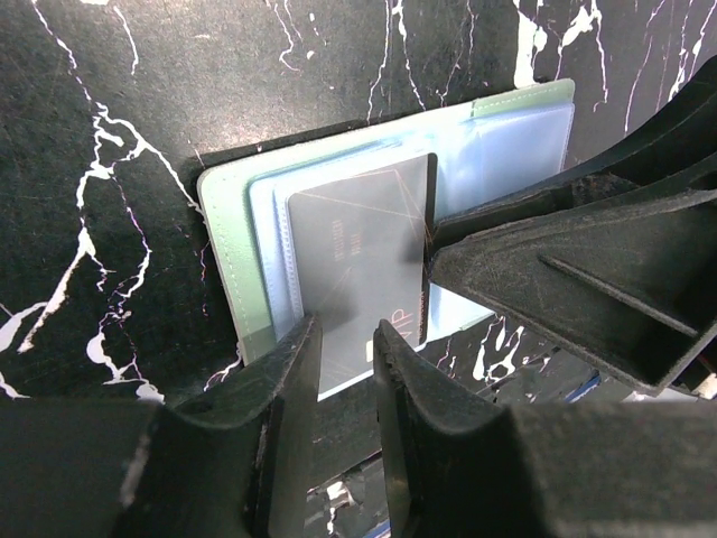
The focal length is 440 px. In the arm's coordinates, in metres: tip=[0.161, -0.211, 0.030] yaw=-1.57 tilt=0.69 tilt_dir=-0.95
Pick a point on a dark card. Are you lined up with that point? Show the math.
Dark card: at (360, 226)
Going straight down, the gripper lands at: (333, 317)
Offset right in the picture ~ 0.010 m
Offset up in the picture ~ 0.032 m
Picture right, in the arm's axes = (cos(yaw), sin(yaw)) = (cos(-1.57), sin(-1.57)) = (0.001, -1.000)
Picture up, in the arm's axes = (-sin(yaw), cos(yaw)) = (1.000, 0.001)
Move = offset right * picture right + offset up * picture up = 0.010 * (0.001, -1.000) + 0.032 * (1.000, 0.001) = (0.032, -0.010) m
Goal = tip + move = (0.161, -0.211) + (0.032, -0.010) = (0.193, -0.221) m
Length of the move = sqrt(0.032**2 + (-0.010)**2) = 0.034 m
Lined up (within 0.02 m)? 0.034 >= 0.02, so no
